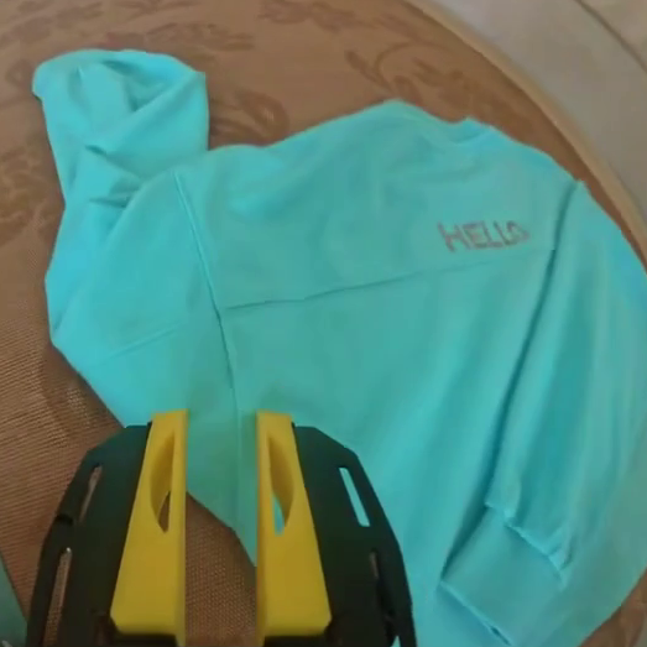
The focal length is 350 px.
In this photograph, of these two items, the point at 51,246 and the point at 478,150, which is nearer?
the point at 51,246

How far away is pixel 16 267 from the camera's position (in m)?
0.192

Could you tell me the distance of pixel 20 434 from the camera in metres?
0.149

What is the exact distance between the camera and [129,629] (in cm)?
4.0

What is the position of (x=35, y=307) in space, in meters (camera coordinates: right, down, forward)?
(-0.191, -0.024, 0.186)

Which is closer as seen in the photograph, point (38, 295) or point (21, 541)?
point (21, 541)

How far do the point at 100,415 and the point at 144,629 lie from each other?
0.166 meters

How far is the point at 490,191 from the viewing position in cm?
35.4

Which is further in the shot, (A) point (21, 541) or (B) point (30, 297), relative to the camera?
(B) point (30, 297)

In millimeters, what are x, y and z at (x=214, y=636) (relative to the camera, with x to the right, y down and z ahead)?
(-54, 180, 139)

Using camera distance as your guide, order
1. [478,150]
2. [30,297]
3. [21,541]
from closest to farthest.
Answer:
[21,541]
[30,297]
[478,150]

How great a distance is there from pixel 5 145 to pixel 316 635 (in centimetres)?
42.9

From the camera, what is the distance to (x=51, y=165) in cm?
23.7

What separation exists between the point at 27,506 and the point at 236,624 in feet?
0.491

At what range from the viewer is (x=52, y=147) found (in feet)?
0.770

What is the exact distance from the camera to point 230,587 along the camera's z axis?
15.7 cm

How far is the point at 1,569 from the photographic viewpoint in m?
0.108

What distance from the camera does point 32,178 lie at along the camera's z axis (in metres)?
0.226

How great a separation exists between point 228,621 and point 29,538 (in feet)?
0.442

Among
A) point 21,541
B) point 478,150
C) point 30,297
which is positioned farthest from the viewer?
point 478,150

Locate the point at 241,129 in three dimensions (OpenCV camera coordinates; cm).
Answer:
(-6.4, -18.4, 30.3)

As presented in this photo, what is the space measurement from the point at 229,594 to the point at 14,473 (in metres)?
0.156
